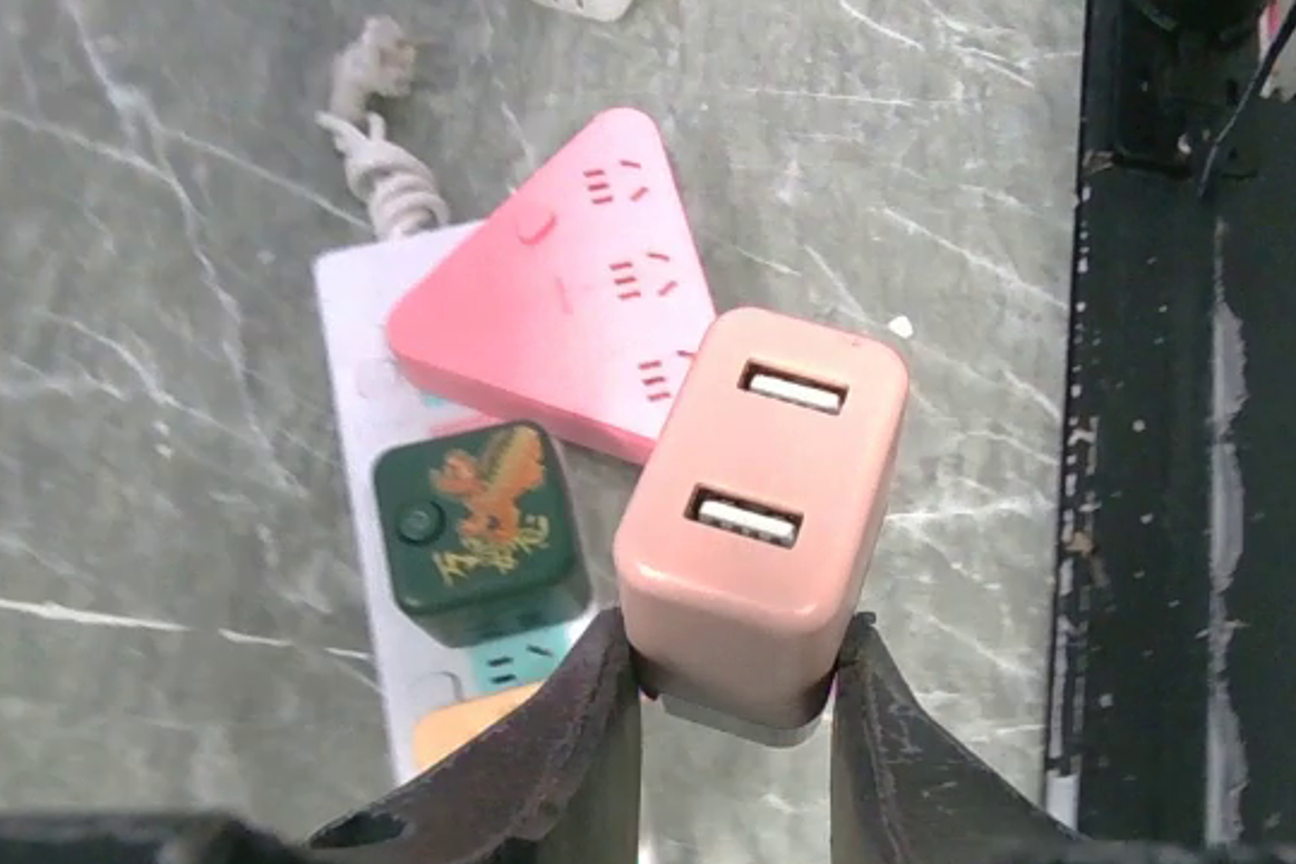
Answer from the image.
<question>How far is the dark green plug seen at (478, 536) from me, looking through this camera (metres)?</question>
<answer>0.32m</answer>
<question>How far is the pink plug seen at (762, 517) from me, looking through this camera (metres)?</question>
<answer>0.11m</answer>
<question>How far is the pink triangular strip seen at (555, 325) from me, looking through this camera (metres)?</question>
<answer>0.37m</answer>
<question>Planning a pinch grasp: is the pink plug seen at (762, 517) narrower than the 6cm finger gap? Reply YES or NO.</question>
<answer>YES</answer>
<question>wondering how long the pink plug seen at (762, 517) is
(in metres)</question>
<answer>0.05m</answer>
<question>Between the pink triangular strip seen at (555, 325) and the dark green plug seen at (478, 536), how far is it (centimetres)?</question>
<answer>9cm</answer>
